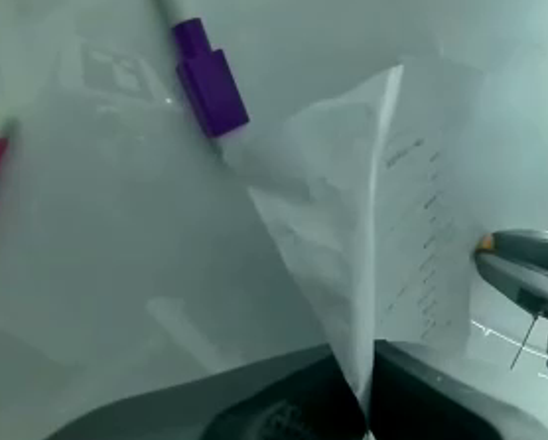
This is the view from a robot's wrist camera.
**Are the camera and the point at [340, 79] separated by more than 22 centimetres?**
Nope

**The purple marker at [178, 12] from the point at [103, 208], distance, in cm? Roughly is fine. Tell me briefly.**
Best guess: 7 centimetres.

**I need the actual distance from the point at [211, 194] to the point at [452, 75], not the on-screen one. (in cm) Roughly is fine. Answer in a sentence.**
I'd say 18 centimetres.

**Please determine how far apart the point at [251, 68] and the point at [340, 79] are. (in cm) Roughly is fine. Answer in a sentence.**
They're about 5 centimetres apart.

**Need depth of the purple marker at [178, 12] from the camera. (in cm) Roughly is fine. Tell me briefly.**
Looks like 9 centimetres.

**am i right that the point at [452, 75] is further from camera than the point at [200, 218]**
Yep

